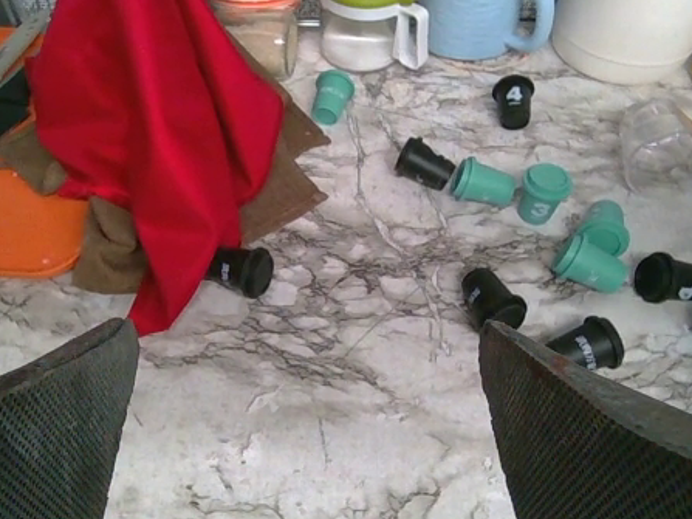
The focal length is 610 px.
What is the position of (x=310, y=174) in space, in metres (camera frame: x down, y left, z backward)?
(-0.071, 0.030, -0.509)

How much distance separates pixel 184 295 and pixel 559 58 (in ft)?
1.483

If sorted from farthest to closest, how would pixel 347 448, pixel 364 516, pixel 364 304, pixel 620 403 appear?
pixel 364 304, pixel 347 448, pixel 364 516, pixel 620 403

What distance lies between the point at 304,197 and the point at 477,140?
168mm

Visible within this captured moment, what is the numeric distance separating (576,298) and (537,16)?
10.68 inches

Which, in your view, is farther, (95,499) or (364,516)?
(364,516)

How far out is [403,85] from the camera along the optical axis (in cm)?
58.7

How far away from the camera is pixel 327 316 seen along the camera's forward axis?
425mm

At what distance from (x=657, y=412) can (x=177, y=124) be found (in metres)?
0.351

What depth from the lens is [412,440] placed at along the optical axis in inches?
14.71

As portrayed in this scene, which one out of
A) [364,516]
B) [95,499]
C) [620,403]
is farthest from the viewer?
[364,516]

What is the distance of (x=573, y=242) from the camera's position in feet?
1.421

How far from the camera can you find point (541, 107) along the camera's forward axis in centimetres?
57.5

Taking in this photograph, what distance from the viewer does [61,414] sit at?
0.333ft

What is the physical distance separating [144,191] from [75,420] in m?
0.311

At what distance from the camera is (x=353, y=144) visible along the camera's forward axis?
532mm

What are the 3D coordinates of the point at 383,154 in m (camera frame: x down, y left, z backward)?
(-0.091, -0.032, -0.527)

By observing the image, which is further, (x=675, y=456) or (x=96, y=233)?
(x=96, y=233)

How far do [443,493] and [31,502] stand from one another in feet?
0.987

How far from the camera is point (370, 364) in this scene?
40.4 cm

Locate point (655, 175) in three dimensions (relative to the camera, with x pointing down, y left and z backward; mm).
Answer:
(-70, -260, -523)

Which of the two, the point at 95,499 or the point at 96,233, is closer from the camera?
the point at 95,499

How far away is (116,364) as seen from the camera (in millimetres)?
131
